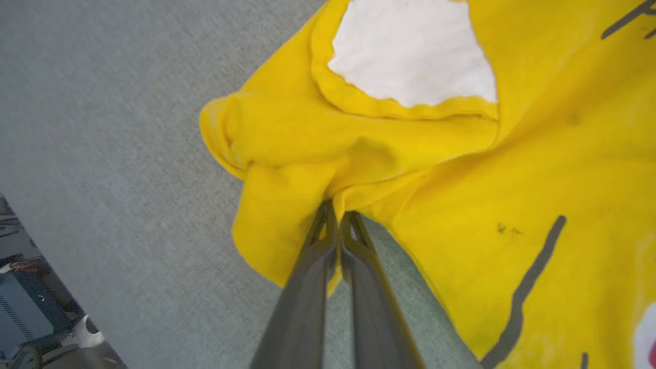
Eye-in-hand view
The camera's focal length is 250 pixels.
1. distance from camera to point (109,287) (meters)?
0.126 m
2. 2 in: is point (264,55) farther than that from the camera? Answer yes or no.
yes
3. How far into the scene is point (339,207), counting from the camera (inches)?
3.6 in
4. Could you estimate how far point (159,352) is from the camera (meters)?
0.121 m
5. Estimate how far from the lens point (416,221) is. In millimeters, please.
103 mm
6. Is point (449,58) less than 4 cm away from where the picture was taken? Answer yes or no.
no
